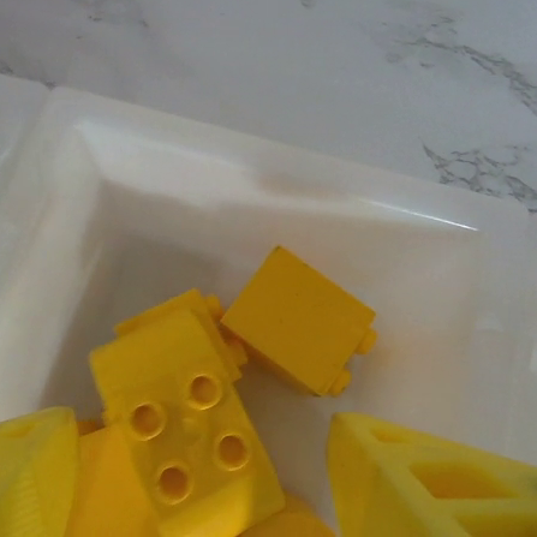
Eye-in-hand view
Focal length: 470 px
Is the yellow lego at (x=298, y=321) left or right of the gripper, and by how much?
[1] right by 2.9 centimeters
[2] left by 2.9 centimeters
[1] right by 2.9 centimeters

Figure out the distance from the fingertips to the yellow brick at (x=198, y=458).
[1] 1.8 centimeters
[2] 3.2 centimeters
[2] 3.2 centimeters

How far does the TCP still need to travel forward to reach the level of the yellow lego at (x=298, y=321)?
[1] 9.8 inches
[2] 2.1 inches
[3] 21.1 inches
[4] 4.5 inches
[2] 2.1 inches

